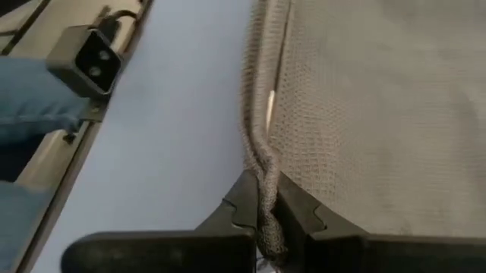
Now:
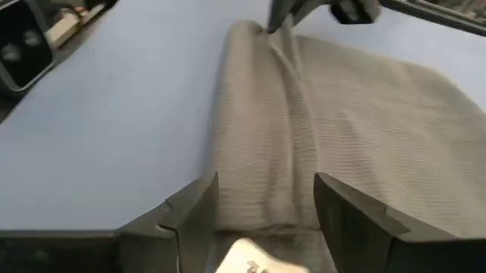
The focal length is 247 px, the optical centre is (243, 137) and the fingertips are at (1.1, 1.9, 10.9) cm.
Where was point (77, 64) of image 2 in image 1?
[138, 64]
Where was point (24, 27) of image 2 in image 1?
[98, 49]
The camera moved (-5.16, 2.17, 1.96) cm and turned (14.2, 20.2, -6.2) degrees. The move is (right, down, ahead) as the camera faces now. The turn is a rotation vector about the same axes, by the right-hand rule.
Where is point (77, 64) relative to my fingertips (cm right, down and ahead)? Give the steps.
Match in image 1: (138, 64)
Lens distortion: small
With the camera's turn undone = (138, 64) rotated by (-14.2, -20.2, 6.2) degrees = (29, 100)
Parallax in x = 29 - 77 = -48 px
Pixels from centre = 29 - 243 = -214 px
Depth = (focal length * move right - pixels from centre * move ahead) / parallax = (247 * (-5.16) - (-214) * 1.96) / (-48) = (-1274.52 - (-419.44)) / (-48) = -855.08 / (-48) = 17.8 cm
Right of the camera ~ -12.2 cm
Down from the camera ~ -5.3 cm
From the fingertips = (right, down, depth) - fingertips = (-12.2, -5.3, 17.8) - (1.1, 1.9, 10.9) = (-13.3, -7.2, 6.9) cm
Between the fingers? no
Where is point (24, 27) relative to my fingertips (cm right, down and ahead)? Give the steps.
Match in image 1: (98, 49)
Lens distortion: small
With the camera's turn undone = (98, 49) rotated by (-14.2, -20.2, 6.2) degrees = (-26, 73)
Parallax in x = -26 - 24 = -50 px
Pixels from centre = -26 - 243 = -269 px
Depth = (focal length * move right - pixels from centre * move ahead) / parallax = (247 * (-5.16) - (-269) * 1.96) / (-50) = (-1274.52 - (-527.24)) / (-50) = -747.28 / (-50) = 14.9 cm
Right of the camera ~ -13.4 cm
Down from the camera ~ -6.7 cm
From the fingertips = (right, down, depth) - fingertips = (-13.4, -6.7, 14.9) - (1.1, 1.9, 10.9) = (-14.5, -8.6, 4.0) cm
Between the fingers? no
